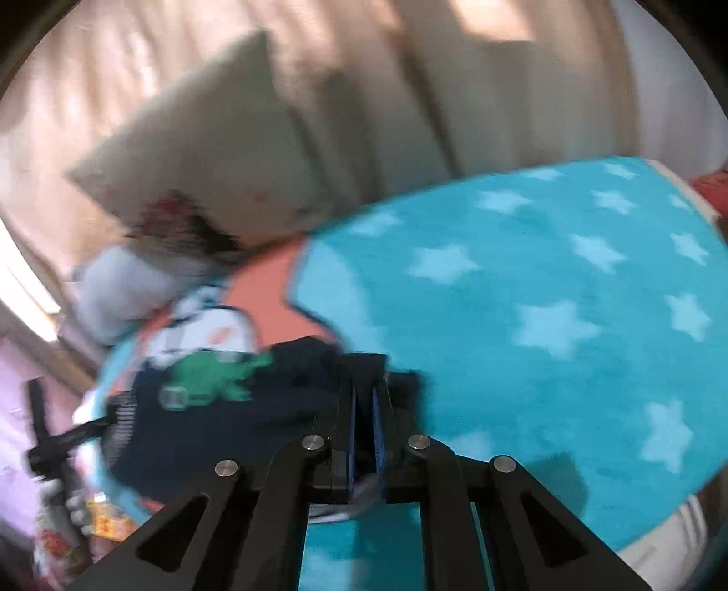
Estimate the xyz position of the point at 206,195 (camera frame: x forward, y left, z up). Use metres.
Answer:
(0.270, 0.177, 0.135)

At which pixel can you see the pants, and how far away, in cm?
(205,409), 20.4 cm

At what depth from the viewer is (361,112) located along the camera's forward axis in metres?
0.27

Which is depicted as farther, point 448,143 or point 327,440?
point 448,143

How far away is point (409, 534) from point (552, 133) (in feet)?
1.53

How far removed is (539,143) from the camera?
0.913 feet

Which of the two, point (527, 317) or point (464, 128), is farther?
point (464, 128)

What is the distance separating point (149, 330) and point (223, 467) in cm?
51.9

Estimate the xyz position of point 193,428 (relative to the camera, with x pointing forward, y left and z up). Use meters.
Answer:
(0.196, 0.143, -0.101)

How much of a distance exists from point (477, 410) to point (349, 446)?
103 mm

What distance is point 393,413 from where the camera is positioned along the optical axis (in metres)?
0.09

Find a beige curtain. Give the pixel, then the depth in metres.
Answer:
[410, 91], 0.233 metres

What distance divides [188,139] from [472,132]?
33.0 cm

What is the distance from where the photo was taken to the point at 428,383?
0.17m

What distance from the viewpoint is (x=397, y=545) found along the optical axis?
0.362ft

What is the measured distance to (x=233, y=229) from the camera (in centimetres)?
32.5

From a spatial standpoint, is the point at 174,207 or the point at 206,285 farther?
the point at 206,285

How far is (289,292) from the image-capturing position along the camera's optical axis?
0.967 ft

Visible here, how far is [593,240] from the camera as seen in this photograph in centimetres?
17.8
